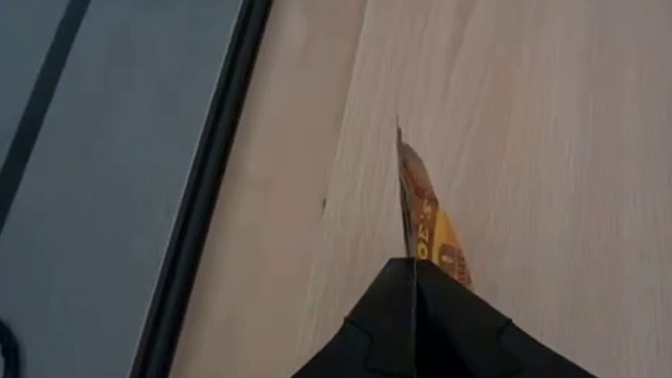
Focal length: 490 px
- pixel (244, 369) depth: 36 cm
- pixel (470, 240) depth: 22 cm
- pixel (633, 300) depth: 19 cm
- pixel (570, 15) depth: 24 cm
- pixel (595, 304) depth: 20 cm
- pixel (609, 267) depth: 20 cm
